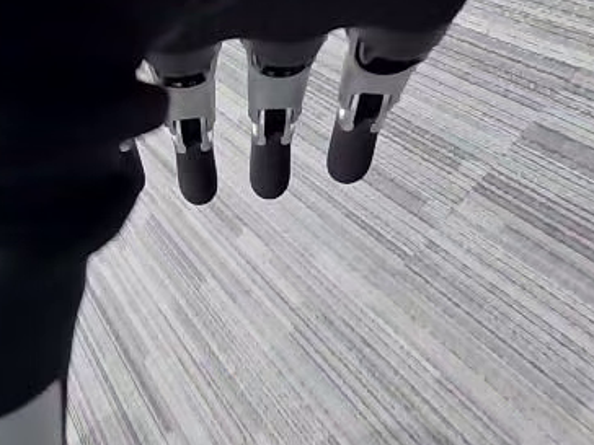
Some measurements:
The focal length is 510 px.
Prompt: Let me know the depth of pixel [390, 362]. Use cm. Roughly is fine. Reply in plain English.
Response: 66 centimeters or so.

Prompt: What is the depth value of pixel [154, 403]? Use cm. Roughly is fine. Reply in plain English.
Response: Roughly 79 centimeters.

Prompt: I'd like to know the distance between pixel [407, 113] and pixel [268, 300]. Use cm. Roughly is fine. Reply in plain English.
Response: Roughly 33 centimeters in a straight line.

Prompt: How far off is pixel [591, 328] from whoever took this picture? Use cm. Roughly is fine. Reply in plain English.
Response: Depth: 59 centimeters.

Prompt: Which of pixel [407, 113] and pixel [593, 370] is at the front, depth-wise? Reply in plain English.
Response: That's pixel [593, 370].

